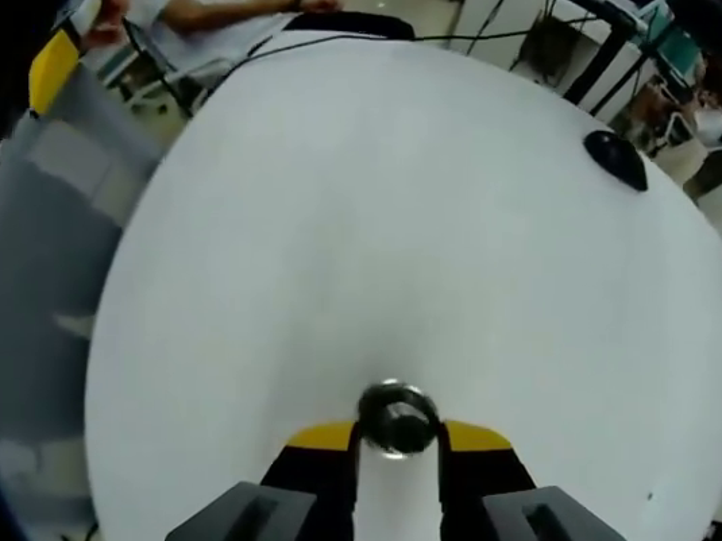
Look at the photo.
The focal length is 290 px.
<question>The surface at (377, 433) is how far from the camera, in cm?</question>
<answer>10.8 centimetres</answer>
<question>The surface at (409, 282) is how far from the camera, in cm?</question>
<answer>17.4 centimetres</answer>
<question>The surface at (478, 122) is how far from the camera, in cm?</question>
<answer>22.3 centimetres</answer>
<question>The surface at (288, 95) is how far from the camera, in cm?</question>
<answer>23.3 centimetres</answer>
<question>The surface at (352, 104) is how far from the camera, in cm?</question>
<answer>22.6 centimetres</answer>
<question>The surface at (500, 240) is how far from the camera, in cm?</question>
<answer>18.4 centimetres</answer>
<question>How distant is the surface at (478, 122) from the surface at (352, 104), in cm?</question>
<answer>11.4 centimetres</answer>
